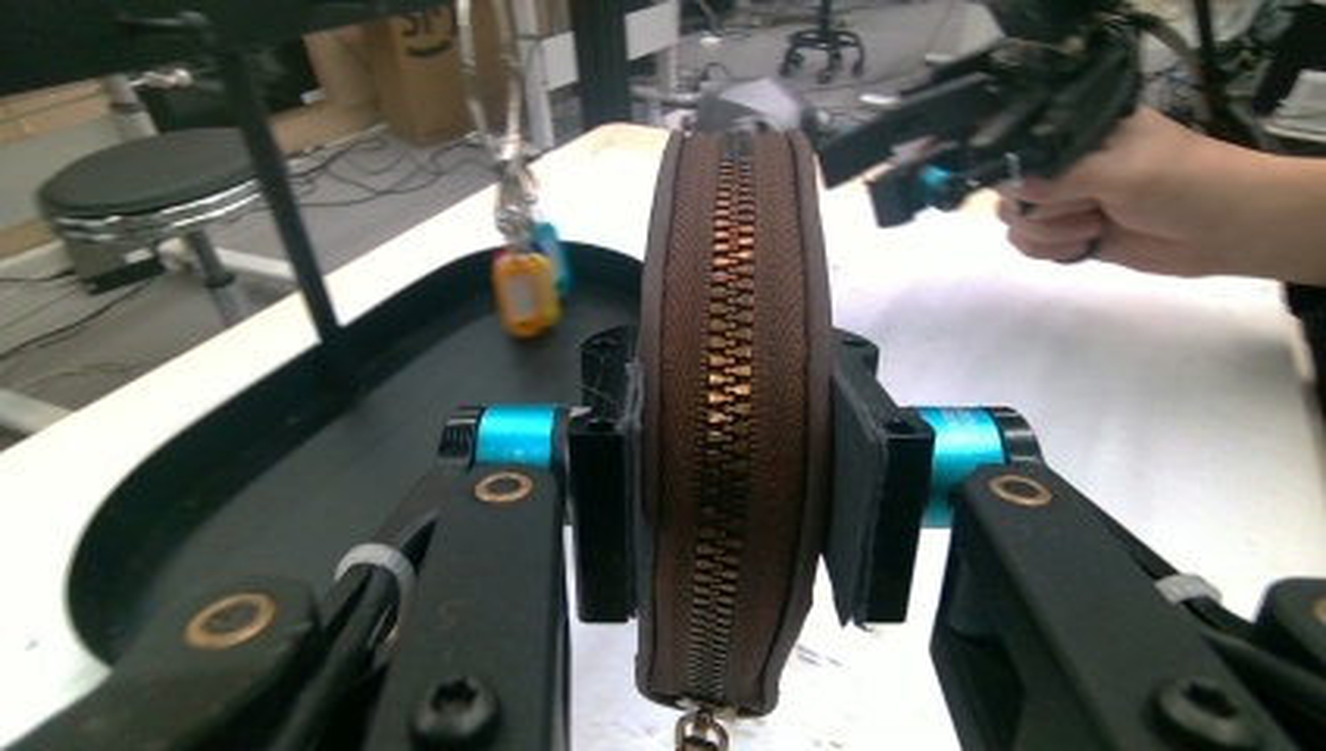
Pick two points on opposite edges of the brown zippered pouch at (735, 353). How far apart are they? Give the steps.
Physical span ≈ 8.8 cm
Endpoints: (727, 708), (741, 132)
Span in pixels = √((741 - 727)² + (708 - 132)²) = 576 px
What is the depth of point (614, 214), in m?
0.525
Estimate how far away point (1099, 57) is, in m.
0.280
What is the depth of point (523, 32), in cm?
209.0
